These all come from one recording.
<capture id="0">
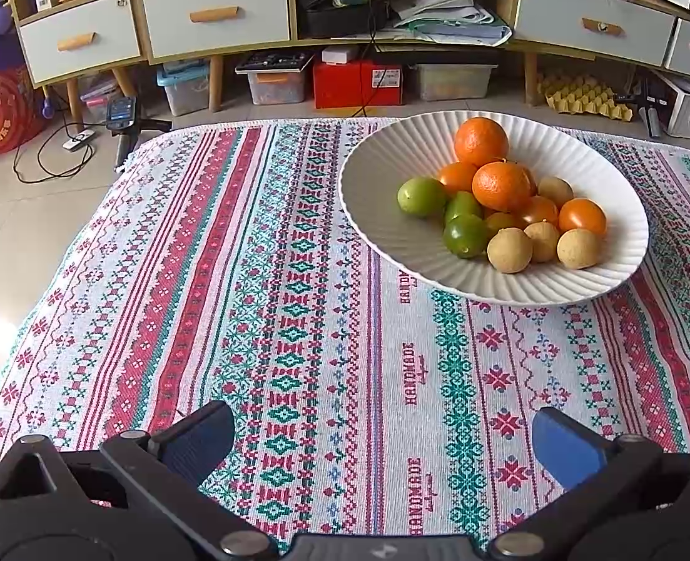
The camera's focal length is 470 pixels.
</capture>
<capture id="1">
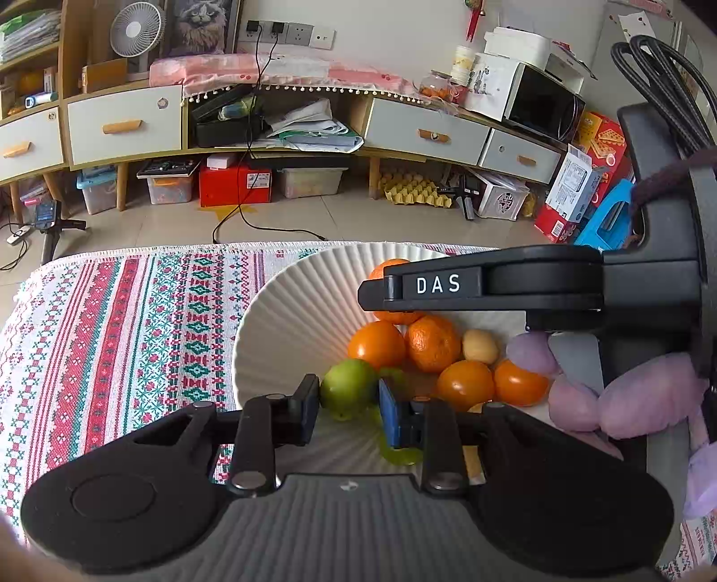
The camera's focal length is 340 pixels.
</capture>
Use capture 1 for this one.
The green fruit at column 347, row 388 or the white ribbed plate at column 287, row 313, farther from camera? white ribbed plate
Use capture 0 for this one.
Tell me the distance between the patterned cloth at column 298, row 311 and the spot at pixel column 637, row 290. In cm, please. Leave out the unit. 23.1
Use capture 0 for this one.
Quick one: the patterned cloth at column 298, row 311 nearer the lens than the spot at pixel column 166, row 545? No
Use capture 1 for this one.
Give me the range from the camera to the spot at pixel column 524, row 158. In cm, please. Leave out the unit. 111.9
